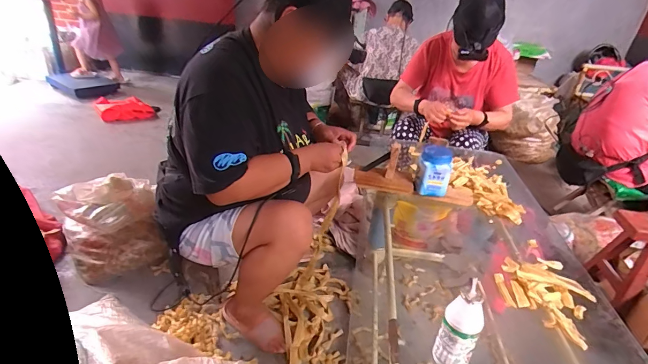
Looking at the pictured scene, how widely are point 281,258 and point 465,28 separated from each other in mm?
1021

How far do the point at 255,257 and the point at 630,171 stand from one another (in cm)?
149.2

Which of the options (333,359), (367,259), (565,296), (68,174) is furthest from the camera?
(68,174)

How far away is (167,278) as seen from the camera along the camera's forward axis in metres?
1.24

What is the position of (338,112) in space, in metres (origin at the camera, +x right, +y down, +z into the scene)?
(0.102, -0.481, 2.561)

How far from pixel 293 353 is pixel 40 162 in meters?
1.50

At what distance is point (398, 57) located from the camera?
2.05 meters

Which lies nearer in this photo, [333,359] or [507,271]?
[507,271]

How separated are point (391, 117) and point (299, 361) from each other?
66.59 inches

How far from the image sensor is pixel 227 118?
2.786 feet

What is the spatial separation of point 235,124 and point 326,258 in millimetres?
700

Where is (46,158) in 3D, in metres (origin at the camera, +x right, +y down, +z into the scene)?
(-1.321, -0.111, 1.759)

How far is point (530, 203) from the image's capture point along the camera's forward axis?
1421 mm

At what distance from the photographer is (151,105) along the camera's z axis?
2.45 metres

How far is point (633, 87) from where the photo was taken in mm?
1402

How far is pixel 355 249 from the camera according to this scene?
4.385 feet

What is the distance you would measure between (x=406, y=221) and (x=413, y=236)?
0.210 ft

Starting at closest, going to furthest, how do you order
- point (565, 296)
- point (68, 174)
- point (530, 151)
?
point (565, 296), point (68, 174), point (530, 151)

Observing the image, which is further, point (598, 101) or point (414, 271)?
point (598, 101)

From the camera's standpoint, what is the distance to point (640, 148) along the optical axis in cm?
140.4

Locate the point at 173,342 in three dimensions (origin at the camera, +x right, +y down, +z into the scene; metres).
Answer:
(-0.382, 0.408, 0.939)

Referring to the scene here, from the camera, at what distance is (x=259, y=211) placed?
88.0 centimetres

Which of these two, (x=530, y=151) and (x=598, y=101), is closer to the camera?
(x=598, y=101)
